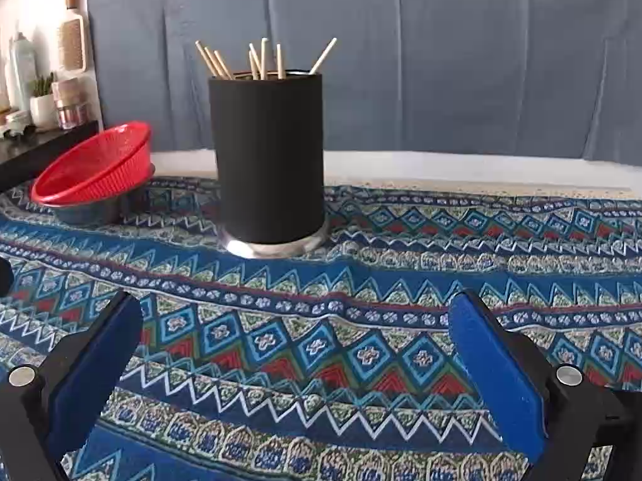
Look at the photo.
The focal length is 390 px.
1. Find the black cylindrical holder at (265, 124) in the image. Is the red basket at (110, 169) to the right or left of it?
Left.
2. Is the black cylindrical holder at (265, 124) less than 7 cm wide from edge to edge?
No.
